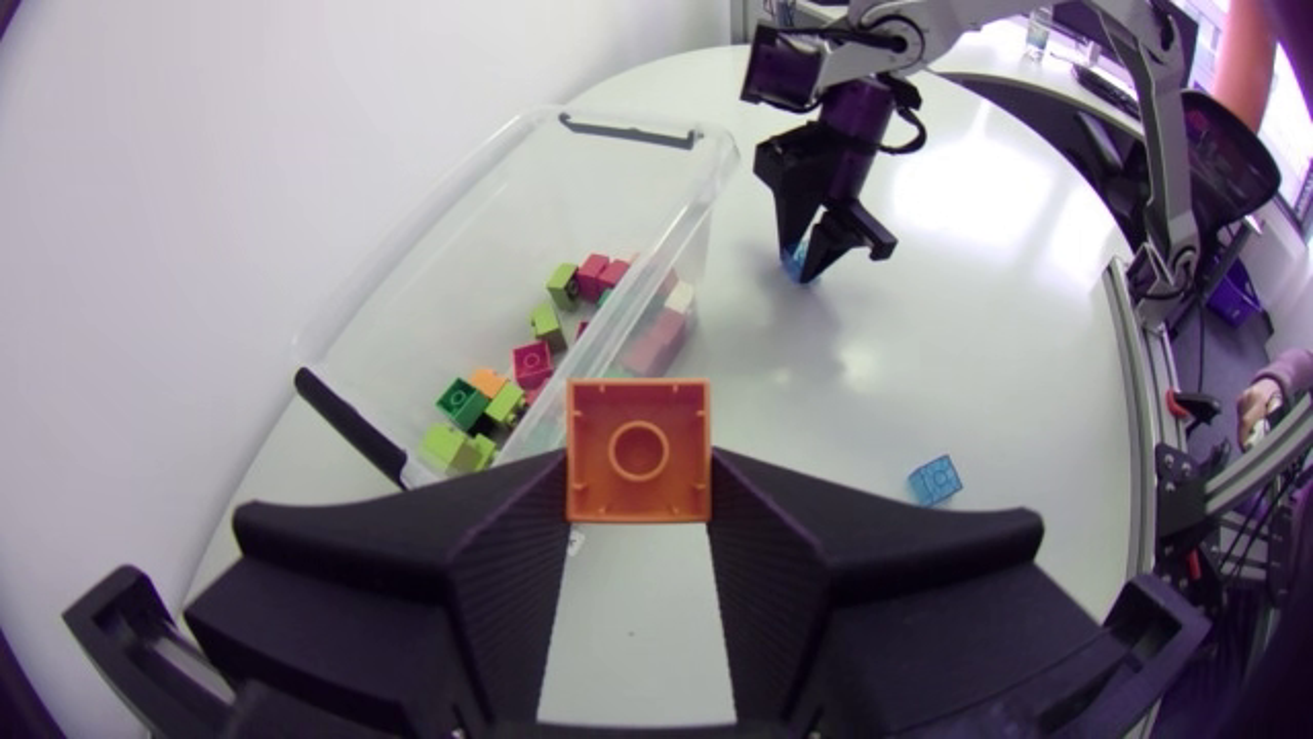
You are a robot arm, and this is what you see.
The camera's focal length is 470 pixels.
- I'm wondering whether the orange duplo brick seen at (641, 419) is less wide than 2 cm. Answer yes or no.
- No.
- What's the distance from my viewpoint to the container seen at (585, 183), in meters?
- About 0.39 m.
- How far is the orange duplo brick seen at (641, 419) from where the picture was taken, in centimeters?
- About 11 cm.
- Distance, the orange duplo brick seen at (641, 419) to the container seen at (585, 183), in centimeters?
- About 32 cm.
